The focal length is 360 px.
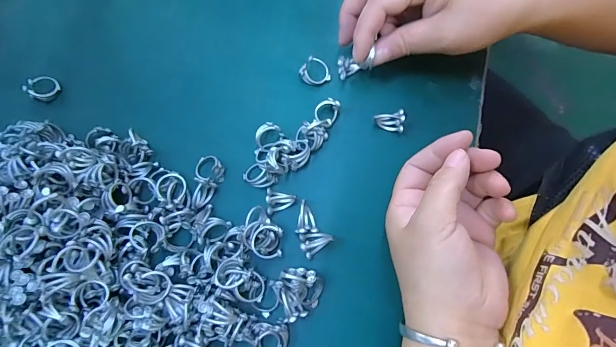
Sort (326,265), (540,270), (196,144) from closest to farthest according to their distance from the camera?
(540,270), (326,265), (196,144)

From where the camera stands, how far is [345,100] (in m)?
0.290

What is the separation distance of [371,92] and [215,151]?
0.445ft

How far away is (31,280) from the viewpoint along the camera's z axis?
0.721 feet

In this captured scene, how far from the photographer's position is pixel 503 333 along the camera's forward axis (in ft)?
0.680

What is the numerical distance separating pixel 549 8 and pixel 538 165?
0.694 feet

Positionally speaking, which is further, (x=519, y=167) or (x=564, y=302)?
(x=519, y=167)

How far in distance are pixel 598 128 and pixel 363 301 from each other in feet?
3.545

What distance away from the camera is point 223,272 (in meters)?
0.247

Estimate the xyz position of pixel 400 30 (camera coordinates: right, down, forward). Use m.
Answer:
(0.066, -0.102, 0.255)

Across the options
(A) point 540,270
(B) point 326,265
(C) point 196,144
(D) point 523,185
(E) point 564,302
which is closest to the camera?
(E) point 564,302

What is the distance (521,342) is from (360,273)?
0.354ft

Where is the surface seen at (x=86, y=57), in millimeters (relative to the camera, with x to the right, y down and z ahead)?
(-192, -100, 310)

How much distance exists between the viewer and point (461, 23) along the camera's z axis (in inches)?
9.25

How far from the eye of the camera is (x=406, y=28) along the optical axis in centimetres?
25.5

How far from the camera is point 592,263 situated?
7.08 inches

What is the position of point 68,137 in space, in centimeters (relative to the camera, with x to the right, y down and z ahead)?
(-19.2, -2.9, 28.6)

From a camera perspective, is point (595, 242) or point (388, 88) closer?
point (595, 242)

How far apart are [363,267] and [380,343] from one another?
56 mm

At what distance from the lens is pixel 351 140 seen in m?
0.287

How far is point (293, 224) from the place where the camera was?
0.273 metres

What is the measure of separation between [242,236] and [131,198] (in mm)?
90
